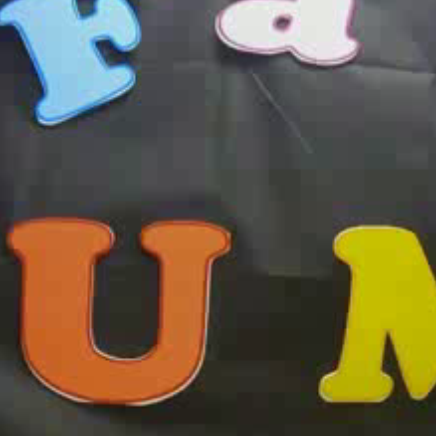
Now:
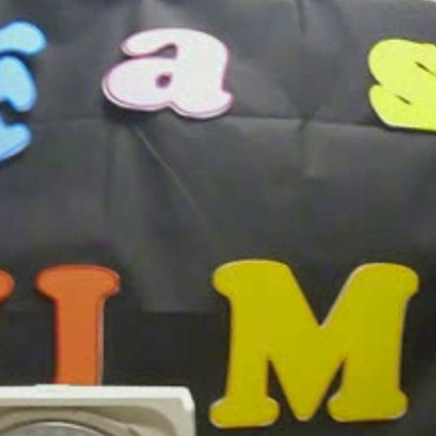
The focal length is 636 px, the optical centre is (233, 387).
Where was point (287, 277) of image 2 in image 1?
[413, 246]
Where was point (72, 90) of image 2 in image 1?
[180, 30]
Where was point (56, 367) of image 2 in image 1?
[158, 329]
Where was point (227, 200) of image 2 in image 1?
[352, 157]
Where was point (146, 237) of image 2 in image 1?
[262, 194]
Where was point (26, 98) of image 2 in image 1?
[130, 37]
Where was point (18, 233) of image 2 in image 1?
[122, 183]
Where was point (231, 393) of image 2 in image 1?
[344, 366]
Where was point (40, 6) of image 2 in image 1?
out of view
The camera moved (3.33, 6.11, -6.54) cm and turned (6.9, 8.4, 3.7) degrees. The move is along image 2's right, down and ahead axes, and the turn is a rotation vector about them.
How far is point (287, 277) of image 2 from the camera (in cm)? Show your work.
Same point in image 1: (413, 246)
Lens distortion: too large to triangulate
Depth ≈ 96.8 cm
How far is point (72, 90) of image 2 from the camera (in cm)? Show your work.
Same point in image 1: (180, 30)
Lens distortion: too large to triangulate
Depth ≈ 95.5 cm
